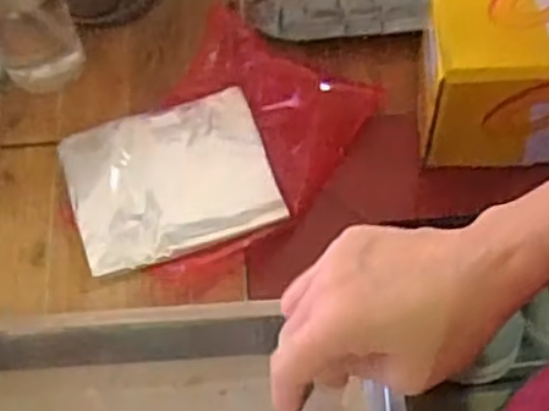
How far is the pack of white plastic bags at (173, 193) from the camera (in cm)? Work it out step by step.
Endpoints: (71, 211), (266, 153)
Actual span ≈ 16.0 cm
Span in pixels = √((266 − 71)² + (211 − 153)²) = 203 px
Focal length ≈ 820 px
Distance = focal length × actual span ÷ span in pixels = 820 × 16.0 ÷ 203 = 64.6 cm
